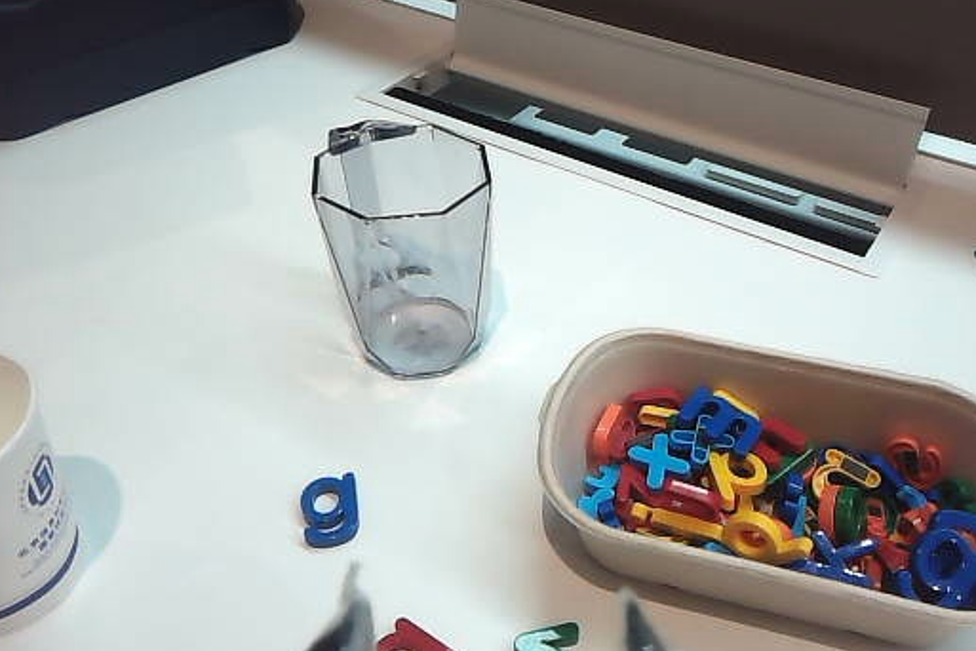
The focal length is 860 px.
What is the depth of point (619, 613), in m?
0.332
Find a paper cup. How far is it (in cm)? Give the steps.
Pixel: (18, 533)
Edge pixels: (15, 627), (17, 366)
Span in pixels = √((17 - 15)² + (627 - 366)²) = 261 px
Physical span ≈ 9.6 cm
Depth = focal length · physical span / span in pixels = 860 · 9.6 / 261 = 31.6 cm
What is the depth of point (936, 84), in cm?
56.7
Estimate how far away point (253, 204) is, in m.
0.538
